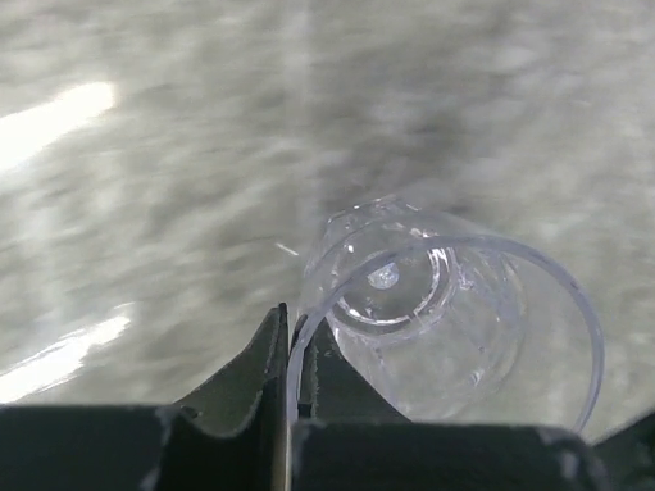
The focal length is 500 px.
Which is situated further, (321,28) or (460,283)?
(460,283)

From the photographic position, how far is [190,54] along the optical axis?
0.596 feet

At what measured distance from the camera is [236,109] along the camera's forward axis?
19.0cm

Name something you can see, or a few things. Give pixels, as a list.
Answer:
- small clear round drinking glass (453, 324)

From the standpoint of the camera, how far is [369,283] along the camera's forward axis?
0.214 m

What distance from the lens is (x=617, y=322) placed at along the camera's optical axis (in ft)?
0.833

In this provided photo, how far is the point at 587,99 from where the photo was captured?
0.220 m

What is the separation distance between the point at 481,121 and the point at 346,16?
70 mm

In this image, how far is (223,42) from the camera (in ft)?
0.601

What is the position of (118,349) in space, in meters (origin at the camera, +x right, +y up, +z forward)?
(-0.085, -0.042, 0.202)

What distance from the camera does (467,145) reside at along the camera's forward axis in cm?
21.3

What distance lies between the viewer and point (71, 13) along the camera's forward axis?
17.1cm

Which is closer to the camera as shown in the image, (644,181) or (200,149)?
(200,149)

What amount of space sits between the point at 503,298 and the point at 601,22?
0.125 metres

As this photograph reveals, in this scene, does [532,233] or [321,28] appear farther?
[532,233]

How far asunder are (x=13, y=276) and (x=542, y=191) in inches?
8.73

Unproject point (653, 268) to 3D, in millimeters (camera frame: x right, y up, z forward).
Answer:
(164, -12, 251)

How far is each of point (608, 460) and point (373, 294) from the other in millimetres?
178
